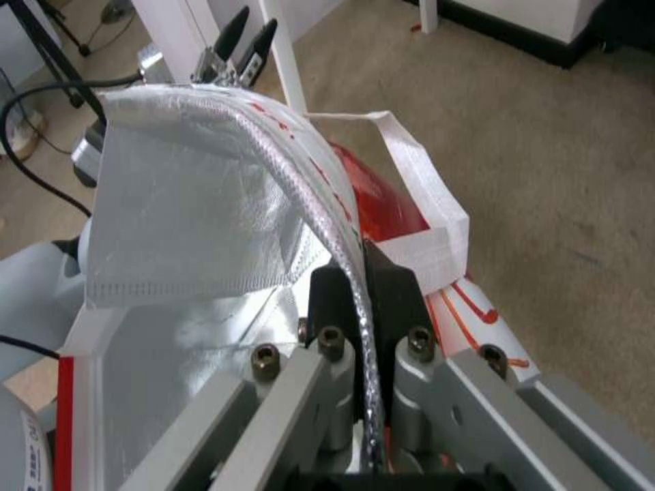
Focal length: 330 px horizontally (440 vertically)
[INFO] range to the surface at (453, 21): 110.7 centimeters
[INFO] estimated depth of the surface at (56, 123): 161.9 centimeters
[INFO] which nearer the surface at (578, 217) or the surface at (437, 61): The surface at (578, 217)
[INFO] farther from viewpoint the surface at (404, 116) vs the surface at (525, 171): The surface at (404, 116)
[INFO] viewer distance to the surface at (587, 108): 80.7 centimeters
